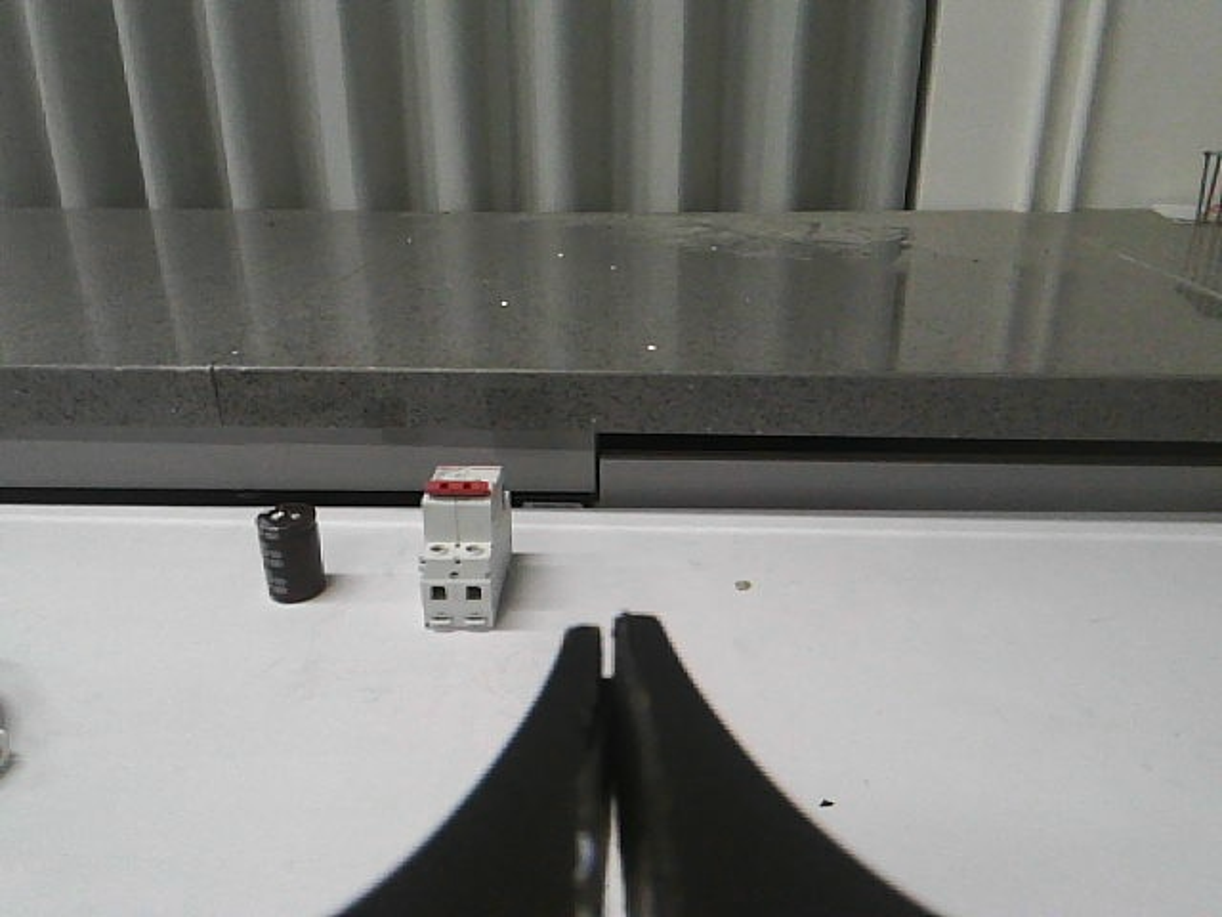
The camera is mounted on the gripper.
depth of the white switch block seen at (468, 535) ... 47.3 cm
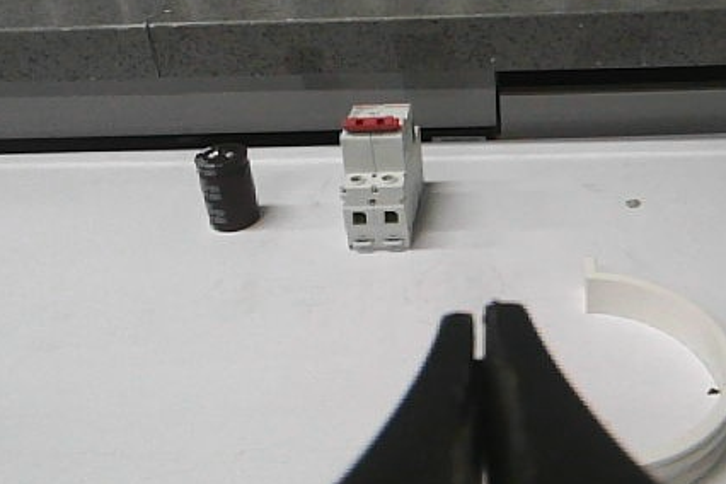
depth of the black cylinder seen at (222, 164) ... 48.7 cm
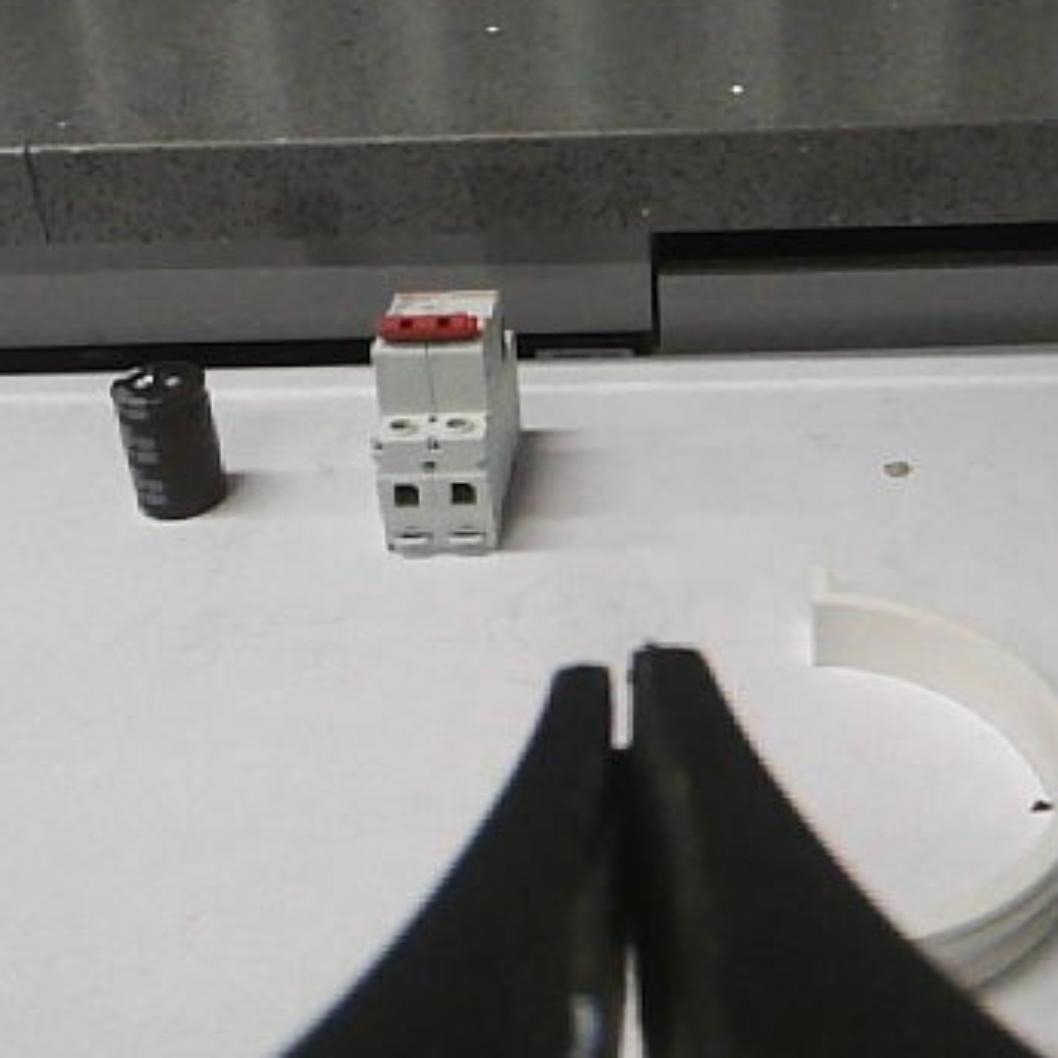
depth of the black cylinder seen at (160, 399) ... 48.7 cm
